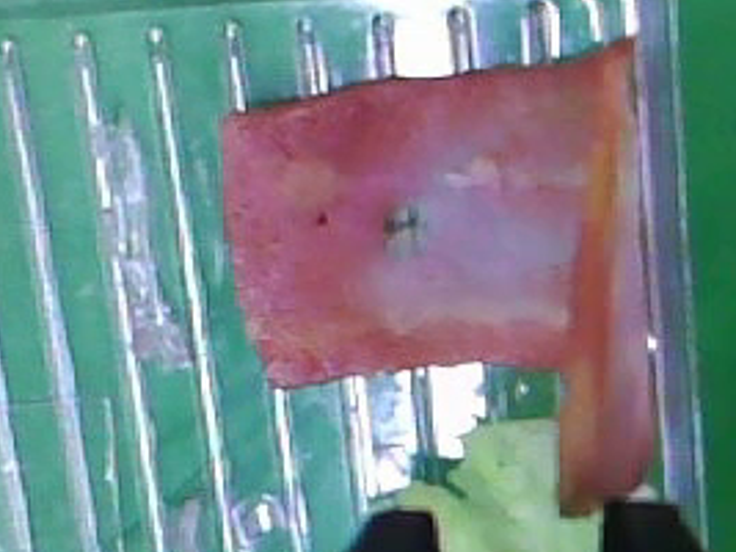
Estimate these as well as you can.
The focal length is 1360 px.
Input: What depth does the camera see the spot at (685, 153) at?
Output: 188 millimetres, roughly.
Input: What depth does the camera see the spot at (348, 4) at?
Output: 192 millimetres, roughly.
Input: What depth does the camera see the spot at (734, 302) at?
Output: 192 millimetres, roughly.
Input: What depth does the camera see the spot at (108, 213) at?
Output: 207 millimetres, roughly.
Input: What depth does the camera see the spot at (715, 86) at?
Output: 185 millimetres, roughly.
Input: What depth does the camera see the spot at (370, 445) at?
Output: 208 millimetres, roughly.
